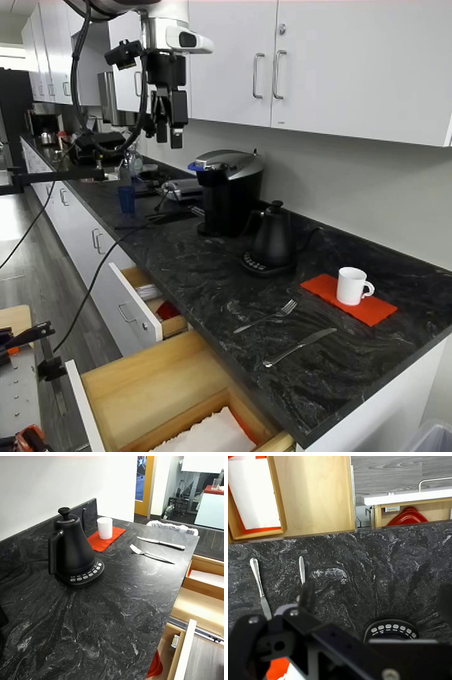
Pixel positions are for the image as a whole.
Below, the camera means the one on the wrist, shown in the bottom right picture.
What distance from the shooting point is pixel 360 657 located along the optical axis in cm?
7.7

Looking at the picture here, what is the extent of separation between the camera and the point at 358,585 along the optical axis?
24.93 inches

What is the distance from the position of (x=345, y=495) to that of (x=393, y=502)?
0.507ft

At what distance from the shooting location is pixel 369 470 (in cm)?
136.9

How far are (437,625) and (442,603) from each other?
0.594 metres

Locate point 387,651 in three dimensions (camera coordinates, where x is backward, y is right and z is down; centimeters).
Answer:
(-9.2, 1.9, 3.3)

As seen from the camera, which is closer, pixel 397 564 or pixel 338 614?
pixel 397 564

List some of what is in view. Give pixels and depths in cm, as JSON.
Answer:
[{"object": "knife", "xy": [259, 585], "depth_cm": 61.6}]

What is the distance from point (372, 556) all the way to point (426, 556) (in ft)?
0.466

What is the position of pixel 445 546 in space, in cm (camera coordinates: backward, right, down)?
(-60.6, 27.7, -5.8)

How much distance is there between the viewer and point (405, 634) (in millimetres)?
660

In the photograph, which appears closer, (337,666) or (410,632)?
(337,666)

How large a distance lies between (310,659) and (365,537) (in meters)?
0.511

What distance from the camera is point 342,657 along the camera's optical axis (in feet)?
0.260

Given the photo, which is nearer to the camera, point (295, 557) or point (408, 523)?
point (295, 557)

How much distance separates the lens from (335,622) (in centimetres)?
67.1

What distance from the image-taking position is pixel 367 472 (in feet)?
4.499

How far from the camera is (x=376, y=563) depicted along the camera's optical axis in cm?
61.4
